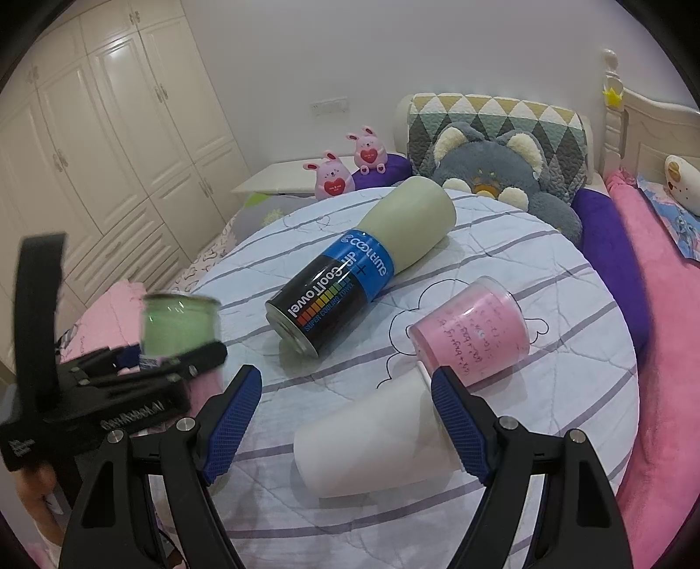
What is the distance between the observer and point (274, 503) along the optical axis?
0.492ft

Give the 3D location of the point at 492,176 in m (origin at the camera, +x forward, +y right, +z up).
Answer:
(0.638, 0.424, 0.356)

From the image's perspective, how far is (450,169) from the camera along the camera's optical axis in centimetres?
71.4

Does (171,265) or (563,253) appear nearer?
(563,253)

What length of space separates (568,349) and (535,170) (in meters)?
0.694

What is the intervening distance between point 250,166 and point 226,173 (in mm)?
197

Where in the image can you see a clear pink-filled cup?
(470,331)

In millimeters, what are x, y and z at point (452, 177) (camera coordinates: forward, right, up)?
(715, 324, 372)

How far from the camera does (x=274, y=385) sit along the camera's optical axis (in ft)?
0.731

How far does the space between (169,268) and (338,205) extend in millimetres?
1677

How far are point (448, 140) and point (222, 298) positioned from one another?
31.45 inches

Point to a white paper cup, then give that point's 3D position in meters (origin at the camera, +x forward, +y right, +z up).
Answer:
(368, 441), at (0.120, 0.011, -0.070)

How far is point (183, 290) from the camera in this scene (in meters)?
1.187

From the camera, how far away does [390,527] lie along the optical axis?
123 millimetres

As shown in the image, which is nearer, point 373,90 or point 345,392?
point 345,392

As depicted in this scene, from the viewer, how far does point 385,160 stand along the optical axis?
0.821 metres

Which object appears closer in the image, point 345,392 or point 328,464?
point 328,464

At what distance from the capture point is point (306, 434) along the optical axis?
5.46 inches

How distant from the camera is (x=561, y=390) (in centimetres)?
14.7

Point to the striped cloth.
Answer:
(576,390)
